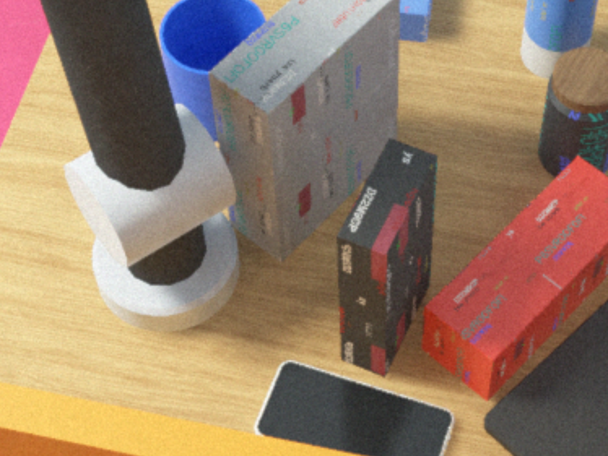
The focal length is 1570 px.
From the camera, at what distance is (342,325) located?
3.911 feet

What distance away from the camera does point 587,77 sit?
4.059ft

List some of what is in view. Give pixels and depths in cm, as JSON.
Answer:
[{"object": "phone", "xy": [353, 417], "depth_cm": 120.9}]

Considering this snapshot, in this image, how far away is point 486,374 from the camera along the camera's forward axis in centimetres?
118.4

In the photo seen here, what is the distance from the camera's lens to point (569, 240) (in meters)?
1.21
